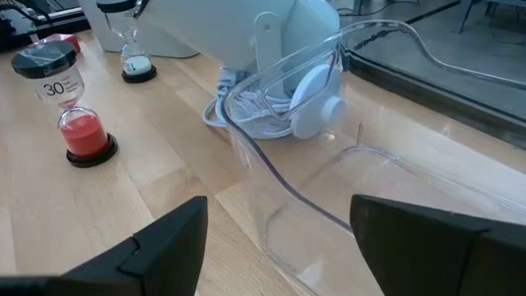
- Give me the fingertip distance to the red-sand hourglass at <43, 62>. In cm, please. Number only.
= 22.7
